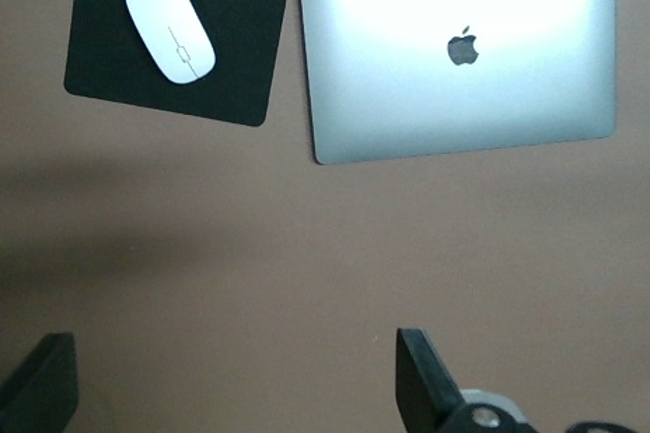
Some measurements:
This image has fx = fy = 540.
Is the separation between the laptop at (467, 41) and the tool tip below 0.7 m? Format: JSON -> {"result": true}
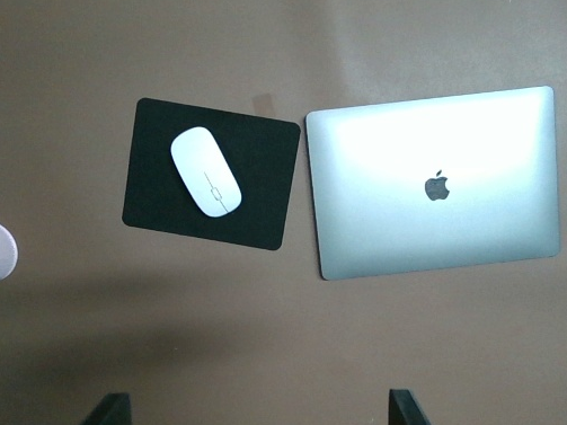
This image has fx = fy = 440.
Is the separation between the laptop at (440, 183) and the tool tip below 0.2 m? Format: JSON -> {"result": false}
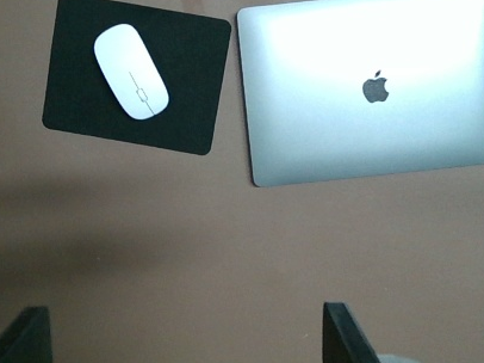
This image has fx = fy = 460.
Is the separation between the laptop at (379, 84) and the tool tip below 0.31 m? Format: JSON -> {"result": false}
